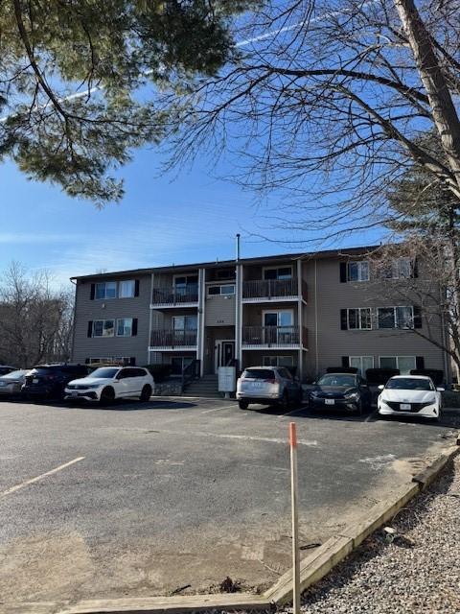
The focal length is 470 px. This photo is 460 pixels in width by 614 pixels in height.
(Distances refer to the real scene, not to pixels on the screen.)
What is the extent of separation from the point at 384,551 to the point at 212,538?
166 centimetres

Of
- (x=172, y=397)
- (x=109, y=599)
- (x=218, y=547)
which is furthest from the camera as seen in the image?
(x=172, y=397)

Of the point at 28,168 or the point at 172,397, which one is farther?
the point at 172,397

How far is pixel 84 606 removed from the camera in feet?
10.8

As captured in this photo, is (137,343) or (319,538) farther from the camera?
(137,343)

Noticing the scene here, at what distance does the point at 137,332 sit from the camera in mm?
32844

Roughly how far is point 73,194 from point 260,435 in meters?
6.96

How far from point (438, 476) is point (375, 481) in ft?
3.54

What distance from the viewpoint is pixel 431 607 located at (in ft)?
10.9

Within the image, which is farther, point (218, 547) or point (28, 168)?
point (28, 168)

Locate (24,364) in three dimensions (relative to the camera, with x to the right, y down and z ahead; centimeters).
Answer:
(-1946, 540, 4450)

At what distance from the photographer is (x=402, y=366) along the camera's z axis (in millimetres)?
26328

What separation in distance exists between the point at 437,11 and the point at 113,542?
6528mm

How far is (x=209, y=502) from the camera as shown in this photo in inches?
233

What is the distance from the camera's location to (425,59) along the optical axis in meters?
5.38

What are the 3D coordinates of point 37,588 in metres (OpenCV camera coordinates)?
(-1.50, 2.20, 3.67)

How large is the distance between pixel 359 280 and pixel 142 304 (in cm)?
1491

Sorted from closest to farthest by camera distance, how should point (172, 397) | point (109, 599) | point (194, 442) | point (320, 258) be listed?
point (109, 599)
point (194, 442)
point (172, 397)
point (320, 258)

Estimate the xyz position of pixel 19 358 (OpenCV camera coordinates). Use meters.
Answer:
(-20.74, 5.06, 46.34)

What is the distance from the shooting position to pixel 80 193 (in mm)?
8234

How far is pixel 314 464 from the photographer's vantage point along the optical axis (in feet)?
27.1

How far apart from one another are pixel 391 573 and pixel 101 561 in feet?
8.18

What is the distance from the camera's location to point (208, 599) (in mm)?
3402
